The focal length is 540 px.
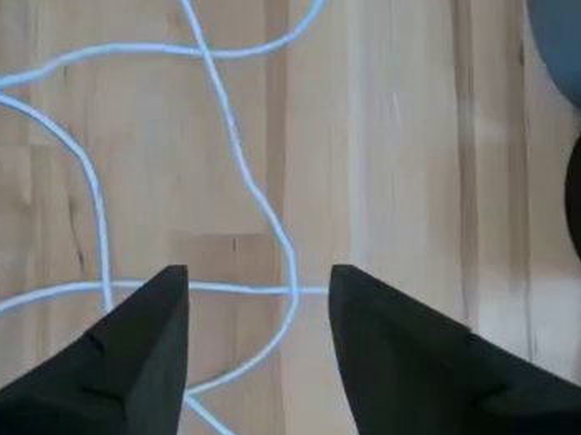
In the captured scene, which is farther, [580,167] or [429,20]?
[580,167]

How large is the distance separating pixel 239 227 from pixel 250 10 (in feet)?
0.30

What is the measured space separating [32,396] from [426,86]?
26.2 cm

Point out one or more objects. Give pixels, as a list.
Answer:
- white cable (85, 205)

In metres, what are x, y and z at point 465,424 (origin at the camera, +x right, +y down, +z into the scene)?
(0.019, 0.023, 0.064)

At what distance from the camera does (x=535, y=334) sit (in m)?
0.33

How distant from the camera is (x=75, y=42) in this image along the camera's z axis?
0.592ft

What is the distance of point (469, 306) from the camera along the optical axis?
29.6 centimetres

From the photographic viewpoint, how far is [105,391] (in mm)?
56

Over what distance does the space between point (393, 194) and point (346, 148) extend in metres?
0.04

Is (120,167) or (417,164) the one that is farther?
(417,164)

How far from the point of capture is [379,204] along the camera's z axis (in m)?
0.26

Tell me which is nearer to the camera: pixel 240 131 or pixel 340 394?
pixel 240 131

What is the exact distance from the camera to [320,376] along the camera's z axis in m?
0.24

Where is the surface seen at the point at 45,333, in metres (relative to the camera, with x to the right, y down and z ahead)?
(-0.085, 0.040, 0.174)

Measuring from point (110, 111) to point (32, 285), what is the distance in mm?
68

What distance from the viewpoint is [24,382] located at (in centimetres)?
5.7

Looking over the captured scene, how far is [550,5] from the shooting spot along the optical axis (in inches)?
12.68
